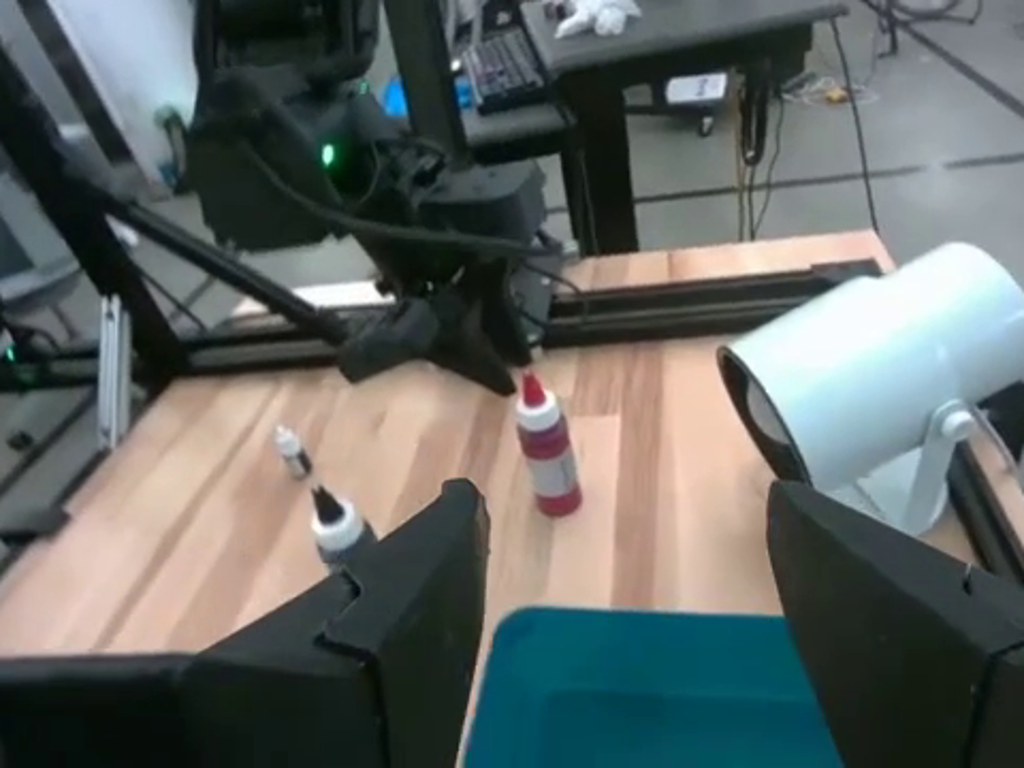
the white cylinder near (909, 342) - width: 95 millimetres.
